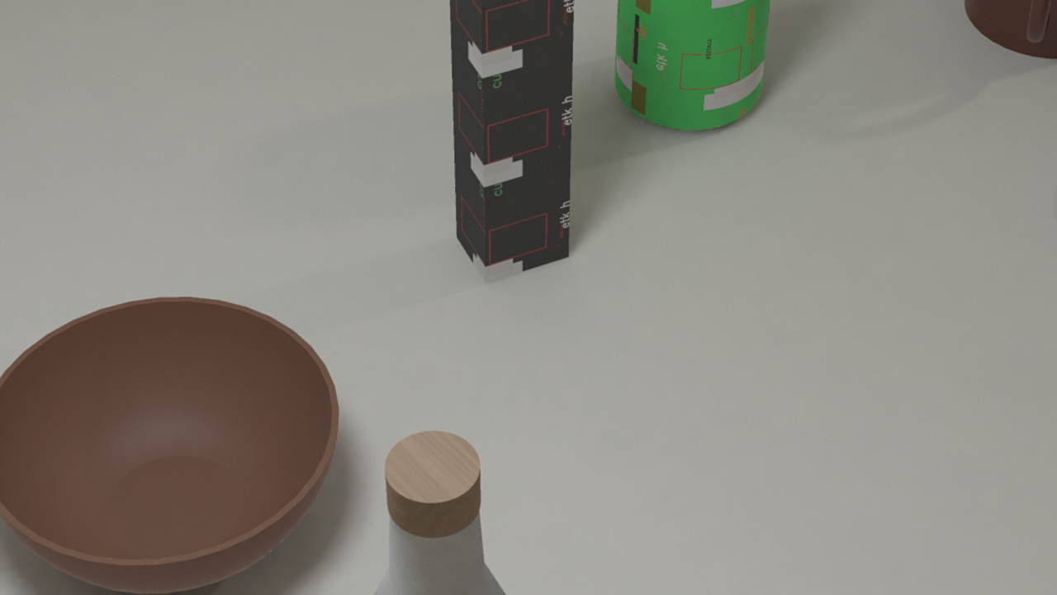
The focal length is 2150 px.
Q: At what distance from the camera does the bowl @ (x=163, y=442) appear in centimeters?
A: 98.1 cm
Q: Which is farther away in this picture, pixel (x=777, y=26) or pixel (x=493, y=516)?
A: pixel (x=777, y=26)
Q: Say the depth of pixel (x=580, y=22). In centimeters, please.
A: 121.5 cm
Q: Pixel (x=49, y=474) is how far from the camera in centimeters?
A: 95.2 cm
